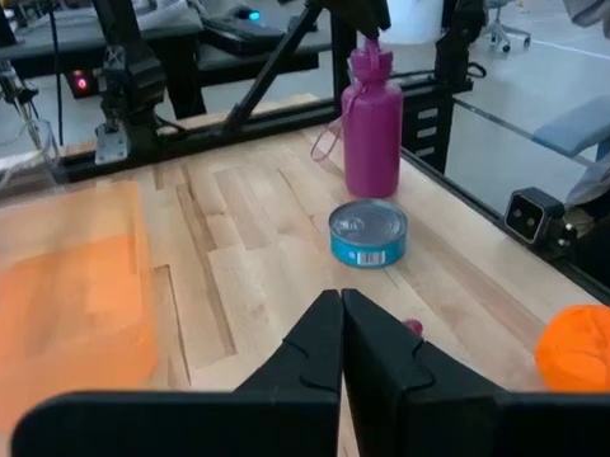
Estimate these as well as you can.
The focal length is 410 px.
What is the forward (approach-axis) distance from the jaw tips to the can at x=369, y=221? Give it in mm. About 329 millimeters
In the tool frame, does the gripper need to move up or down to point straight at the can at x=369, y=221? Down
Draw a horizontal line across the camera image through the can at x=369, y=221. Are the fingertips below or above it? Below
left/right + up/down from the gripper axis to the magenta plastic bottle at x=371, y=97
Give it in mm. 65 millimeters to the right, then 41 millimeters up
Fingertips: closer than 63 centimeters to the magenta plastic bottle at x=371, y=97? Yep
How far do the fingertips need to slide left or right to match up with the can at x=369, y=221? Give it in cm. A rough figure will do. 6 centimeters to the right
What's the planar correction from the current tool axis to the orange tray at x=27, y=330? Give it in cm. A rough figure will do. 28 centimeters to the left, then 17 centimeters down
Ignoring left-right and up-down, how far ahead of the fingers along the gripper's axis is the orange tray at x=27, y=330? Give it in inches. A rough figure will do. About 10 inches
